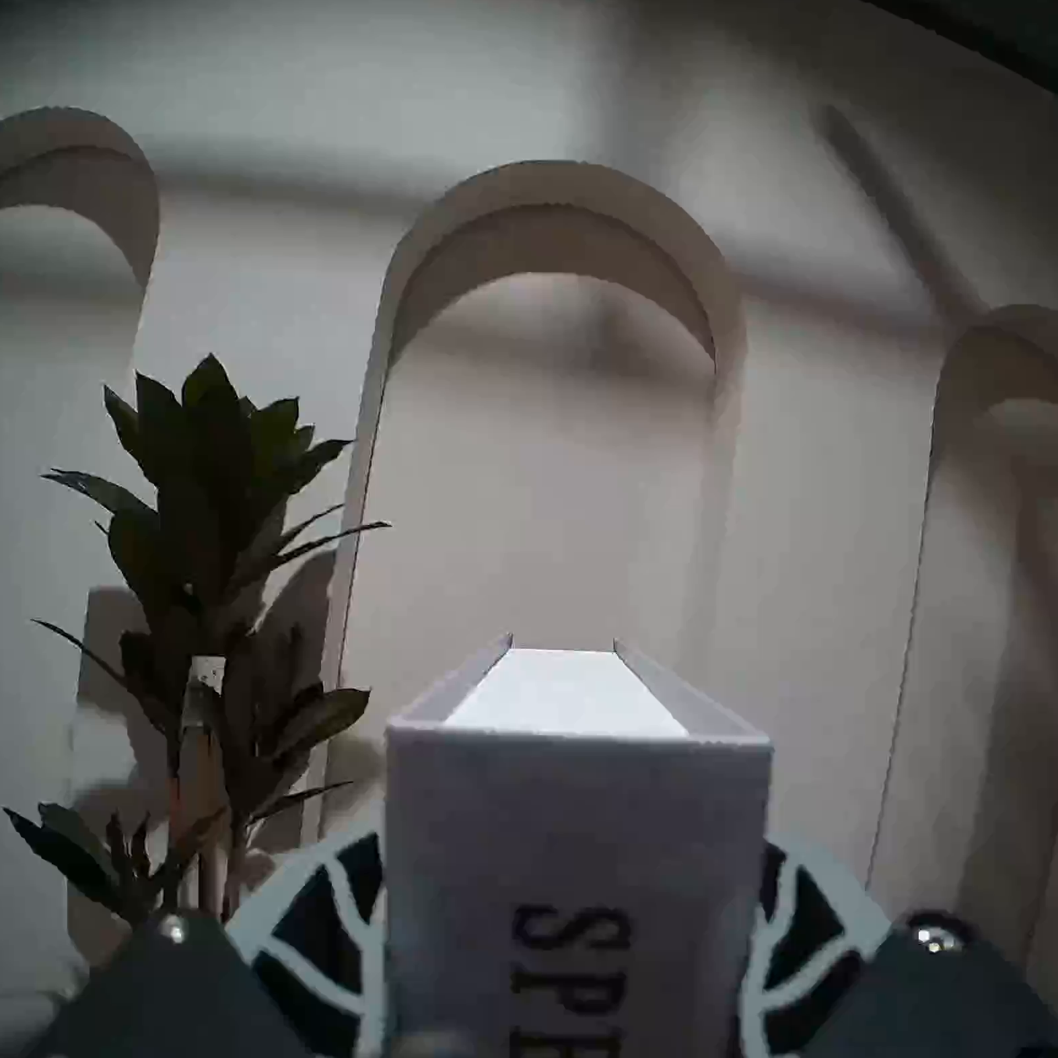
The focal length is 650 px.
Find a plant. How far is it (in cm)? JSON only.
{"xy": [223, 462], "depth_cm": 98.8}
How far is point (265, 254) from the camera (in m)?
1.25
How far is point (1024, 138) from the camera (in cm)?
152.5
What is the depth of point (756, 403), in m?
1.42
